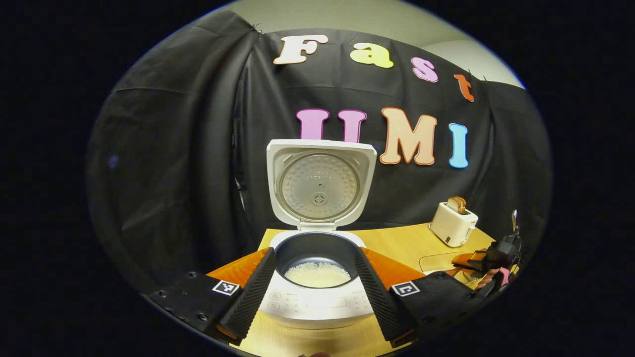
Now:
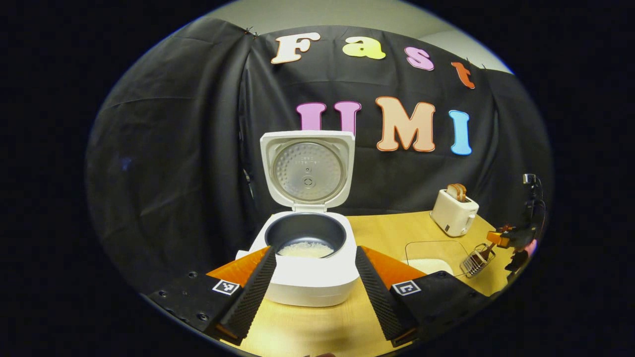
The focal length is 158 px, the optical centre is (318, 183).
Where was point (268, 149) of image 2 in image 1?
[275, 160]
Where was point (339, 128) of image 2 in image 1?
[343, 138]
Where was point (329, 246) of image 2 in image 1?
[338, 266]
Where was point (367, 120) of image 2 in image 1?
[371, 131]
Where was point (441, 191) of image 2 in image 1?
[441, 204]
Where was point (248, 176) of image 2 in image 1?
[239, 186]
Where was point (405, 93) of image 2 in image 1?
[410, 104]
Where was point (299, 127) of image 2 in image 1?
[299, 135]
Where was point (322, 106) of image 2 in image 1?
[325, 113]
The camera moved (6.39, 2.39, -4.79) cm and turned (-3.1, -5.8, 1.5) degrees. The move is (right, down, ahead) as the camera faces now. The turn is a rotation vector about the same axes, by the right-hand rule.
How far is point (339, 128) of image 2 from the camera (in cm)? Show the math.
Same point in image 1: (343, 138)
Lens distortion: too large to triangulate
Estimated depth ≈ 67.8 cm
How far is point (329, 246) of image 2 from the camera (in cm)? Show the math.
Same point in image 1: (338, 266)
Lens distortion: too large to triangulate
Estimated depth ≈ 42.4 cm
